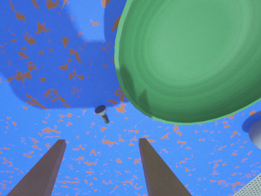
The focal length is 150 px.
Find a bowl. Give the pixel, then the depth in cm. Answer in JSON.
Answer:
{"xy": [211, 33], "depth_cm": 14.2}

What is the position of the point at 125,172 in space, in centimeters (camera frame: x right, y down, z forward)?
(-1.1, 13.0, 25.7)

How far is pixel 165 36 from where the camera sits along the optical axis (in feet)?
0.450

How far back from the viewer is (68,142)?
0.201 metres

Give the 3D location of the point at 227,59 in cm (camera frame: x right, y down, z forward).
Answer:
(8.8, -3.5, 15.6)

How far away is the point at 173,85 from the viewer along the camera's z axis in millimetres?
162

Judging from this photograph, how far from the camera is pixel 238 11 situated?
135mm

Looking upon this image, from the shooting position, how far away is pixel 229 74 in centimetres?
15.9

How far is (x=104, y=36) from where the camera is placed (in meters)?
0.132

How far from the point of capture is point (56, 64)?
0.454 feet

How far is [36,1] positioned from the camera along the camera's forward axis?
11.0cm

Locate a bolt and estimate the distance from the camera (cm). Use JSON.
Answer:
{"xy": [101, 112], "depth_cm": 16.1}
